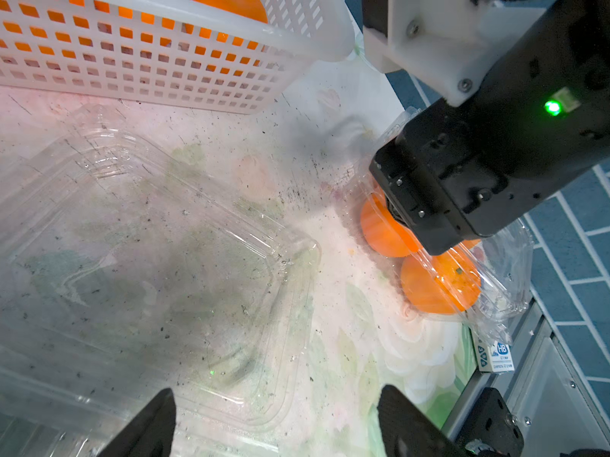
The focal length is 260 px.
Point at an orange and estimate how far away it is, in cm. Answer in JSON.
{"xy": [389, 237], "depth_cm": 25.2}
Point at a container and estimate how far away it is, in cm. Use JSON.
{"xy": [111, 283], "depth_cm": 17.3}
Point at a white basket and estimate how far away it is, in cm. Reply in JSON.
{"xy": [180, 53], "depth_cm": 17.3}
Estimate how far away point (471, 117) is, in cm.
11.8
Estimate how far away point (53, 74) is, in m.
0.174
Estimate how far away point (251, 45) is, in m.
0.178
